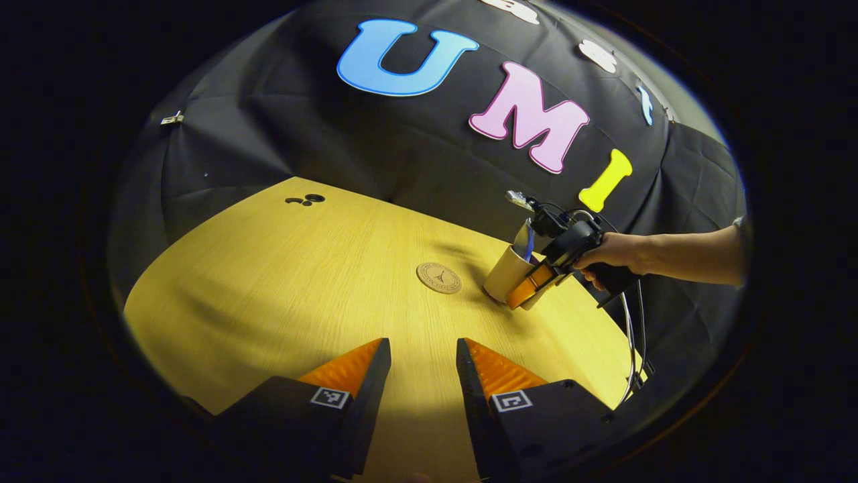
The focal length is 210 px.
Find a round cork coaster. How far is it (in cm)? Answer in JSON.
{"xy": [439, 278], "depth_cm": 39.5}
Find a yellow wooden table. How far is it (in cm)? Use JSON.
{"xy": [301, 268], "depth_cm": 27.7}
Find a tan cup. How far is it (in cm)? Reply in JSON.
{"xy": [506, 272], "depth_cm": 37.9}
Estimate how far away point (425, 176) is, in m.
0.594
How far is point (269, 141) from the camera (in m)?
0.415
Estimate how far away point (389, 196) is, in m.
0.641
